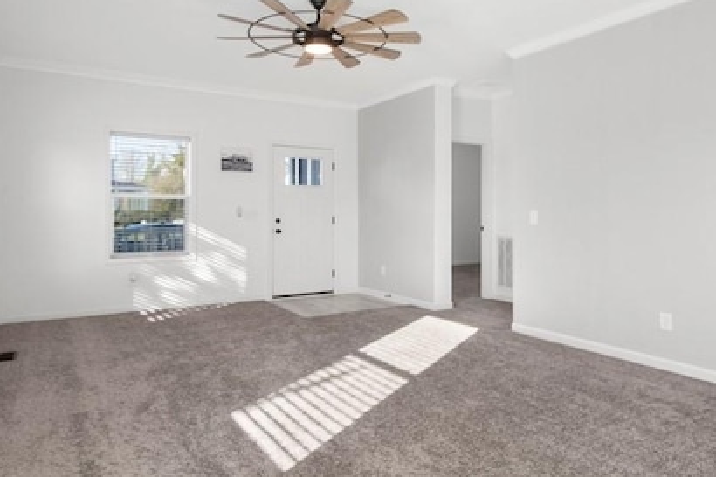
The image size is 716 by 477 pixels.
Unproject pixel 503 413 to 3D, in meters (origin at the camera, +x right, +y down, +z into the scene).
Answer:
(0.82, 0.97, 2.95)

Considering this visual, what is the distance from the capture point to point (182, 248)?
6.10 meters

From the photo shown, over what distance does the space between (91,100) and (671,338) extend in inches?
225

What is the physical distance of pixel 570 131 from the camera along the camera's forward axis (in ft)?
14.1

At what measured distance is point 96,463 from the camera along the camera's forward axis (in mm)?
2358

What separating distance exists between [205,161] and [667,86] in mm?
4681

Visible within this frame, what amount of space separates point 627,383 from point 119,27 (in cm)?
464

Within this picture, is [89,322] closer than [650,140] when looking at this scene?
No

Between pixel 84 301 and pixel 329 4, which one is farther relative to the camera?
pixel 84 301

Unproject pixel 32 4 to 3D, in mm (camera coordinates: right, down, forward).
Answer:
(-2403, -1729, 3772)

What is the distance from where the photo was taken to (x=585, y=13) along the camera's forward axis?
3872 mm

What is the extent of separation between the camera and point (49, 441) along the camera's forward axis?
8.46 ft

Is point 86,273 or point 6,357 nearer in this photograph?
point 6,357

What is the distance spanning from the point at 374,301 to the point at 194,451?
13.6ft

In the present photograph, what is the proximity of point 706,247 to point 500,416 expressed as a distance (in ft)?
6.16

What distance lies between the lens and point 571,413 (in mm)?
2944

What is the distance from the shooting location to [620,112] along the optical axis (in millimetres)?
3921

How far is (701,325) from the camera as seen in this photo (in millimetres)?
3518

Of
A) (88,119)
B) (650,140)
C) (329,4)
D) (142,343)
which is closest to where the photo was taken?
(329,4)

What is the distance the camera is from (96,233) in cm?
552

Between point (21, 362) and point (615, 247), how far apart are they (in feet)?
14.9

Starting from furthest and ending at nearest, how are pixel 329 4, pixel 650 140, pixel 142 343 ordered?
pixel 142 343, pixel 650 140, pixel 329 4

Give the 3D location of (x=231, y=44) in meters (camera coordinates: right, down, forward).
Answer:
(-1.13, -1.74, 4.60)
